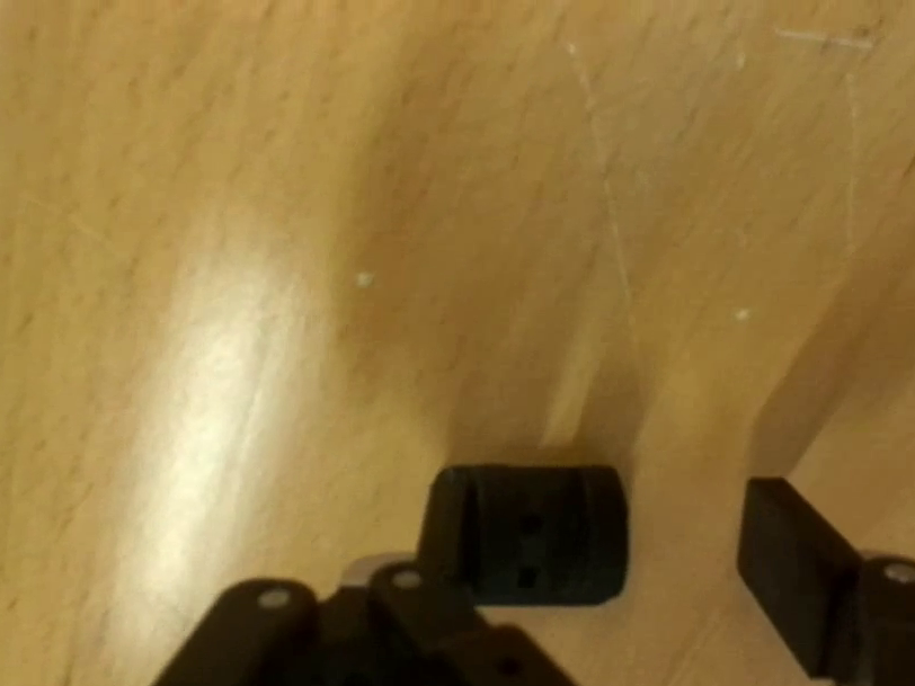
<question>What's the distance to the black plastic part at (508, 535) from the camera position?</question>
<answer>around 16.2 cm</answer>
